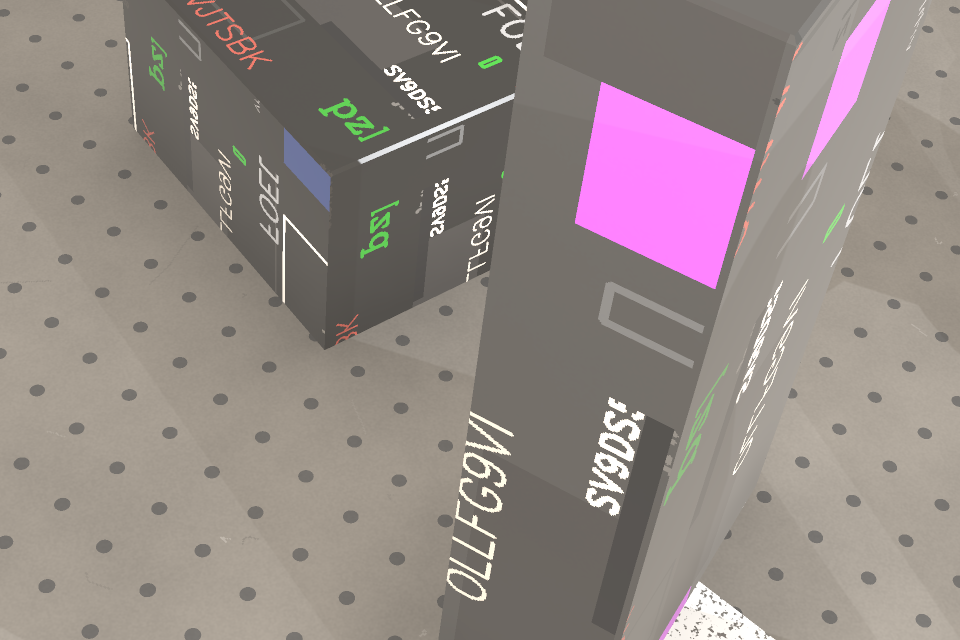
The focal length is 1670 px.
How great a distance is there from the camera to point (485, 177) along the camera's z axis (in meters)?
0.409

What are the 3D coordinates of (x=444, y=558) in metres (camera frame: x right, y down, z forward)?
(-0.008, 0.054, 0.378)

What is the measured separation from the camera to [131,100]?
0.455 m

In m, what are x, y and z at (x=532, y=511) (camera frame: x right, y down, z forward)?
(0.009, 0.033, 0.291)

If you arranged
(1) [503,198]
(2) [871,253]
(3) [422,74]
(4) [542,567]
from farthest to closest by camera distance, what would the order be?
(2) [871,253] > (3) [422,74] > (4) [542,567] > (1) [503,198]

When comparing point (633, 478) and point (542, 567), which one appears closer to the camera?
point (633, 478)

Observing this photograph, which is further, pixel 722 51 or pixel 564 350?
pixel 564 350

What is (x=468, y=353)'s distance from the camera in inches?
16.53

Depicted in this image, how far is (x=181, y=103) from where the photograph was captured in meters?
0.426

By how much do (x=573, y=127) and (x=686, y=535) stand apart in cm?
11.7

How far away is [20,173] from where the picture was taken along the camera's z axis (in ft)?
1.469

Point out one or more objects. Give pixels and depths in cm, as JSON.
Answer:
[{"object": "box", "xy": [335, 139], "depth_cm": 37.8}]

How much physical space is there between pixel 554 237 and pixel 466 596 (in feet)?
0.333

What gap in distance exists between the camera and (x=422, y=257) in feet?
1.361

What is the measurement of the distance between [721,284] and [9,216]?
0.258 metres

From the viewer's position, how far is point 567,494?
28.3cm

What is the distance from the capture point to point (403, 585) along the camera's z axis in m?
0.373

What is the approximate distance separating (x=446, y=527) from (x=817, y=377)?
0.353 feet
